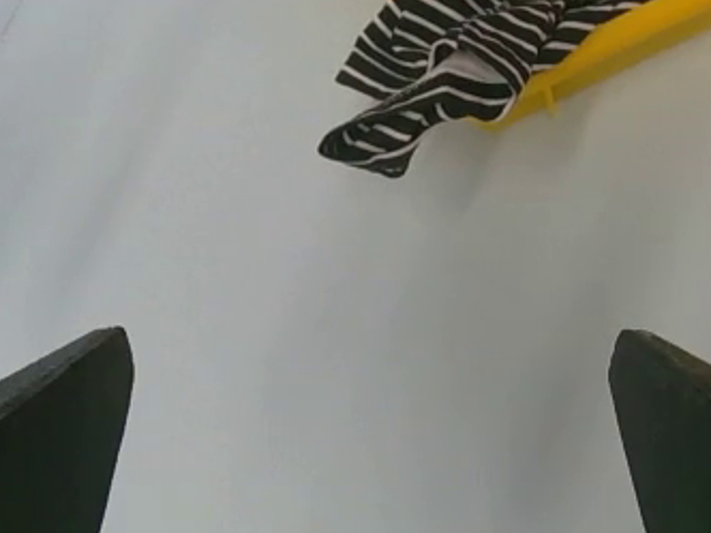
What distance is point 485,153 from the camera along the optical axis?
0.434 metres

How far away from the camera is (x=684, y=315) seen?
381mm

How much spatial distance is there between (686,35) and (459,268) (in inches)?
6.38

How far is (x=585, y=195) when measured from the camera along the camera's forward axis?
0.411 metres

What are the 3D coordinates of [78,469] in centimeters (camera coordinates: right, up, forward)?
(-4.1, -3.0, 12.5)

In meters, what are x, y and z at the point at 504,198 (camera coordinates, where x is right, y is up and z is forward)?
(0.076, 0.035, 0.424)

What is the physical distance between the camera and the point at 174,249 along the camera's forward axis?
478 millimetres

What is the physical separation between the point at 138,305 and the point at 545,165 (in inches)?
9.29

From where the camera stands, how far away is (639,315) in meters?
0.388

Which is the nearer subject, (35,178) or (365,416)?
(365,416)

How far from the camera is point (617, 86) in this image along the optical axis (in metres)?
0.421

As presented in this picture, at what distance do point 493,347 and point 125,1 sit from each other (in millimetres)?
330

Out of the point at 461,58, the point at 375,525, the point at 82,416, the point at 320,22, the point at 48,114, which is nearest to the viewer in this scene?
the point at 82,416

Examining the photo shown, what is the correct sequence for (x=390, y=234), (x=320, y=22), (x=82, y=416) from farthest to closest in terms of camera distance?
(x=320, y=22) > (x=390, y=234) > (x=82, y=416)

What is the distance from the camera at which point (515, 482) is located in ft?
1.267

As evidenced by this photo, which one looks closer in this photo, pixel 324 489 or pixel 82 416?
pixel 82 416

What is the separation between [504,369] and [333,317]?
93 mm

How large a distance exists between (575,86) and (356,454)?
8.44 inches

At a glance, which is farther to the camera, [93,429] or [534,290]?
[534,290]

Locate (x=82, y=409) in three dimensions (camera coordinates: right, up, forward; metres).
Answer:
(-0.041, -0.022, 0.127)

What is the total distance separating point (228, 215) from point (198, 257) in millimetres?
29

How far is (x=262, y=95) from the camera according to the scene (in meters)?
0.487

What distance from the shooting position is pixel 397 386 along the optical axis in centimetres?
41.6
